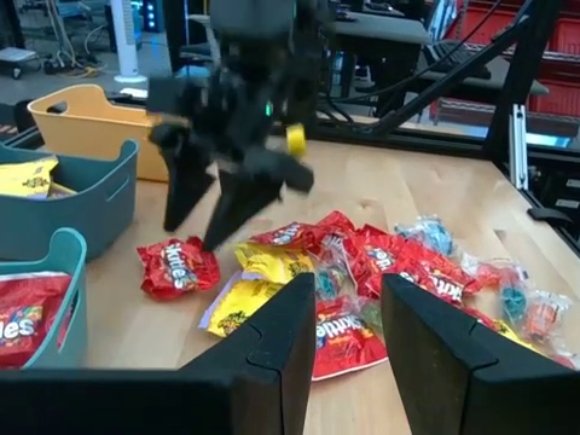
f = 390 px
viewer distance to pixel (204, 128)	0.315m
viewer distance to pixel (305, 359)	0.080m
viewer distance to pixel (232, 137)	0.311m
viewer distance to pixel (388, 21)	1.223m
